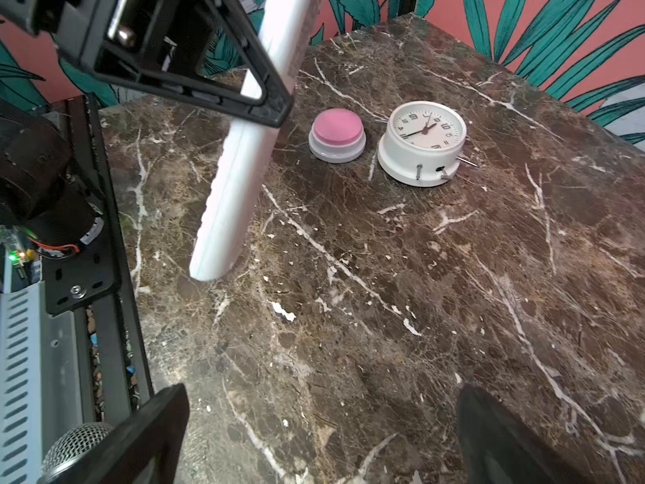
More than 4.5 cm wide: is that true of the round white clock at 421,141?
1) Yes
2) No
1)
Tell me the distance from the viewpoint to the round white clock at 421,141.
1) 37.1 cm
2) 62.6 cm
1)
